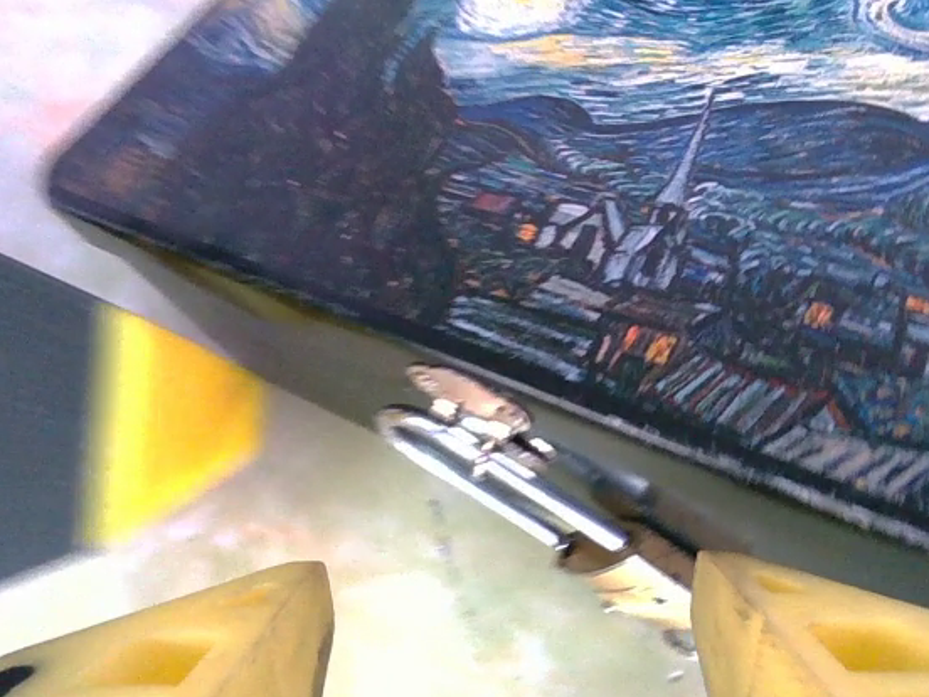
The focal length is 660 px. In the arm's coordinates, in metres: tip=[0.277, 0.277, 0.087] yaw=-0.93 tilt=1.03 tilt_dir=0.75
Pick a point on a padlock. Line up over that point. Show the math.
Padlock: pixel (525, 485)
Going straight down, the gripper lands at: (571, 657)
Offset right in the image ≈ -0.001 m
Offset up in the image ≈ 0.025 m
Image right, in the arm's axes = (cos(yaw), sin(yaw)) = (cos(-0.93), sin(-0.93)) = (0.598, -0.802)
Image up, in the arm's axes = (-sin(yaw), cos(yaw)) = (0.802, 0.598)
Move = offset right * image right + offset up * image up = -0.001 * (0.598, -0.802) + 0.025 * (0.802, 0.598) = (0.019, 0.016) m
Goal = tip + move = (0.277, 0.277) + (0.019, 0.016) = (0.296, 0.293) m
Length of the move = sqrt(0.019^2 + 0.016^2) = 0.025 m
Already lined up (within 0.02 m)? 0.025 >= 0.02, so no
